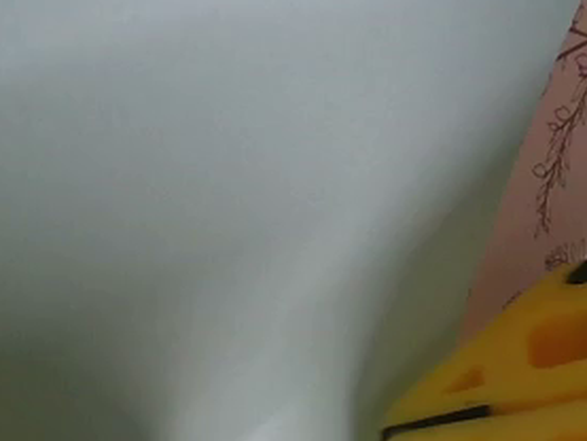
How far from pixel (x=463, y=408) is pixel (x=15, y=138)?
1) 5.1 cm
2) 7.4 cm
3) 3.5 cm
2
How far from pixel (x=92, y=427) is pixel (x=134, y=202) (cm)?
2.5 cm.
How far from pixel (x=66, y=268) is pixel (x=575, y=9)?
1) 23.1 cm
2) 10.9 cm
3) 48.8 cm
2
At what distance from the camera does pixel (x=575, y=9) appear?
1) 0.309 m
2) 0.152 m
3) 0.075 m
2
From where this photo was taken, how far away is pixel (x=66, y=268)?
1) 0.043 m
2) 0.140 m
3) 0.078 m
3
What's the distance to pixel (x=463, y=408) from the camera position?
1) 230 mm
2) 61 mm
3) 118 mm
3
